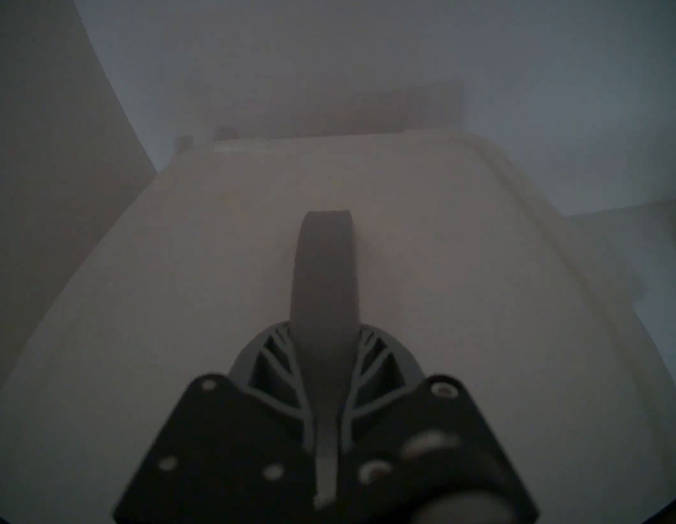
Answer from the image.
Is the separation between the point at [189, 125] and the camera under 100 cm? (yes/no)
yes
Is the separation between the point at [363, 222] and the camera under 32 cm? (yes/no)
yes
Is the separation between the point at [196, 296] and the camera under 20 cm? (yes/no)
yes
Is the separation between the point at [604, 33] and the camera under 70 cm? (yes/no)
yes
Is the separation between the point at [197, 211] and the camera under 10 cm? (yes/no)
no
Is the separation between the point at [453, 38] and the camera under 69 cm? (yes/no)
yes
